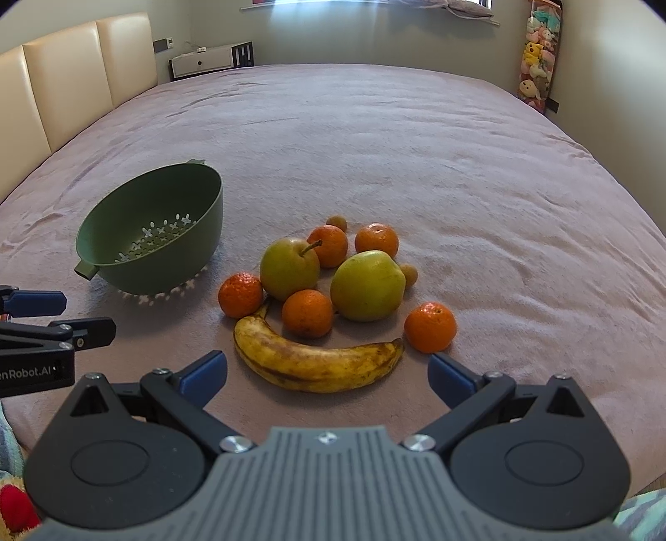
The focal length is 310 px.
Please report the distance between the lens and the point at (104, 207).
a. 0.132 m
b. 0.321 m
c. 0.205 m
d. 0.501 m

b. 0.321 m

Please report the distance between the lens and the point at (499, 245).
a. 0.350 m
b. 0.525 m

a. 0.350 m

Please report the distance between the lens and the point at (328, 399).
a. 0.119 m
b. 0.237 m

b. 0.237 m

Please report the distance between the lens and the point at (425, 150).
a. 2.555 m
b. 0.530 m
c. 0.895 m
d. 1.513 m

b. 0.530 m

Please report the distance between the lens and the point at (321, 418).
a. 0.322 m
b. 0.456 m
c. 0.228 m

c. 0.228 m

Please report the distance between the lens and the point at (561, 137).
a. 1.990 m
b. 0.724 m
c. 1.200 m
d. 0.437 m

b. 0.724 m

